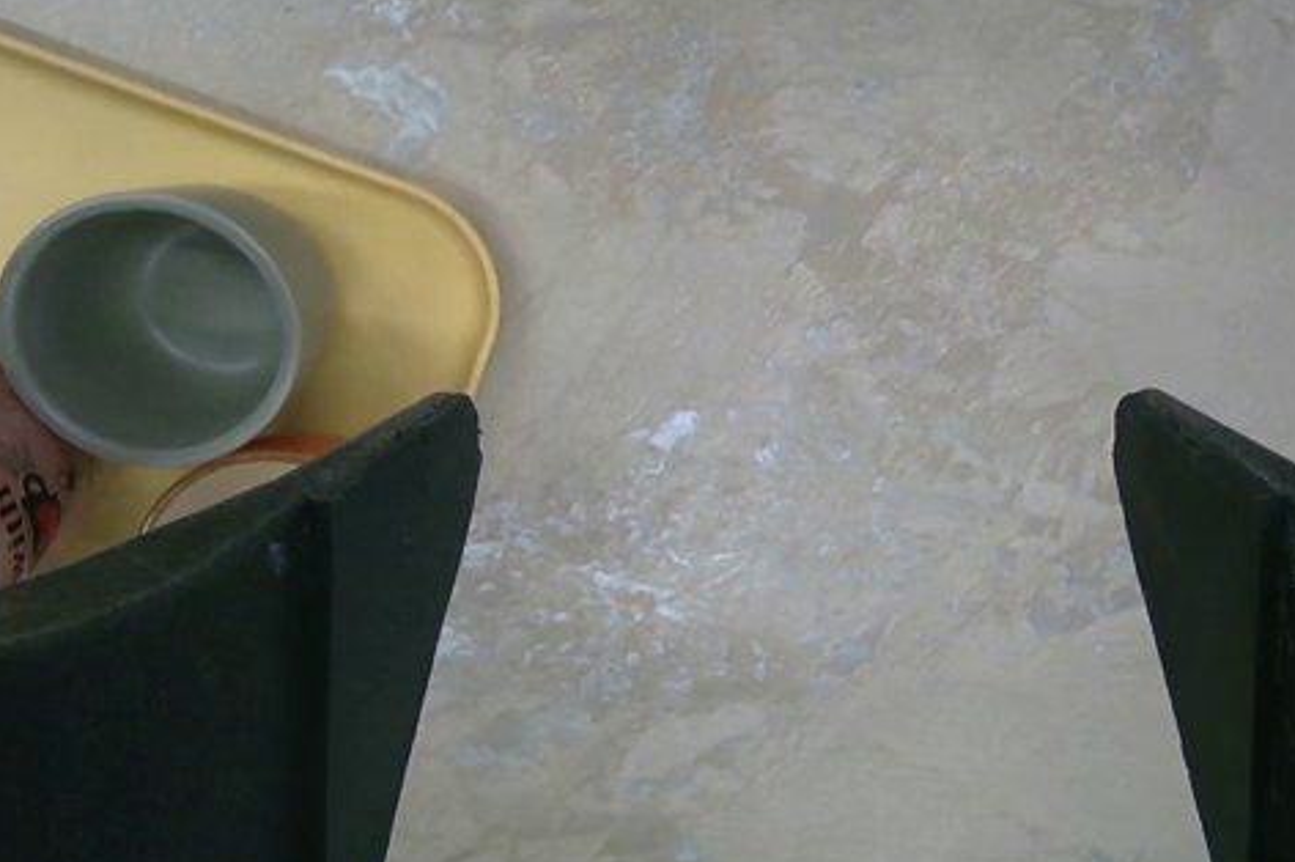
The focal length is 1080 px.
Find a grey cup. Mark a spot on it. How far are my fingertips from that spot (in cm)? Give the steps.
Where the fingertips would meet: pixel (794, 411), depth ≈ 15.0 cm
Grey cup: pixel (155, 322), depth ≈ 29.1 cm
Ahead = object depth - fingertip depth = 29.1 - 15.0 = 14.1 cm
Right of the fingertips ≈ -17.5 cm
Down from the fingertips ≈ -0.9 cm
Straight-line distance = sqrt(ahead^2 + right^2 + down^2) = sqrt(14.1^2 + (-17.5)^2 + (-0.9)^2) = 22.5 cm
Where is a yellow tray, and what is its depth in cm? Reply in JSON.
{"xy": [26, 130], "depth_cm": 28.5}
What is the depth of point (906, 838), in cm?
37.4
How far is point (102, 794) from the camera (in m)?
0.070
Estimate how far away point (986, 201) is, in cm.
33.3
